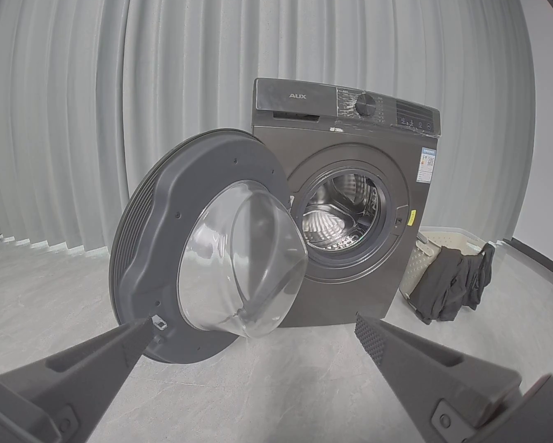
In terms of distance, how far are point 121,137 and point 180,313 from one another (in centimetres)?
101.5

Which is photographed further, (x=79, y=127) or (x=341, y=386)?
(x=79, y=127)

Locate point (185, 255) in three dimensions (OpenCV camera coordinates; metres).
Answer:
(-0.125, 0.047, 0.277)

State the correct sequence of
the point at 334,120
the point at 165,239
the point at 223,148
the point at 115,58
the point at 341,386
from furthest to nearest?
the point at 115,58 > the point at 341,386 > the point at 334,120 > the point at 223,148 > the point at 165,239

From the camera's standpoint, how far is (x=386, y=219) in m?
0.676

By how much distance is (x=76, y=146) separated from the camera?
32.93 inches

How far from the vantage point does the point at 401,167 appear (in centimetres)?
60.8

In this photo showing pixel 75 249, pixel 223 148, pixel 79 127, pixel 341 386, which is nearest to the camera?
pixel 223 148

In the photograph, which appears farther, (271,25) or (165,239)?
(271,25)

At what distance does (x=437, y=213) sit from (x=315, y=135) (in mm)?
1357

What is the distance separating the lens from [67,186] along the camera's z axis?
3.024 ft

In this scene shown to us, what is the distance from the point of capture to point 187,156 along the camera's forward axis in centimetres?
25.2

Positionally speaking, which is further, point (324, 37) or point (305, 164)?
point (324, 37)

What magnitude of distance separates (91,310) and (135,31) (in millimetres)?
1349

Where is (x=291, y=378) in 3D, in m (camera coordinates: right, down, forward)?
(0.060, 0.508, 0.613)

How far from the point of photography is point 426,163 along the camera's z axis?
2.006 ft

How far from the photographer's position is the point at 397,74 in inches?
38.58

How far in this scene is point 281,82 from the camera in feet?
1.594

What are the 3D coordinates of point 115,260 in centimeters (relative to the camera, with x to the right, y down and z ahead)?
(-19.5, 5.0, 21.7)

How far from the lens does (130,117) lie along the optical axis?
2.737 feet

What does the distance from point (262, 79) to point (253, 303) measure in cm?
51.1

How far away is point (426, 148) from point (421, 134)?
5.4 centimetres

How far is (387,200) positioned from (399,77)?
964 millimetres
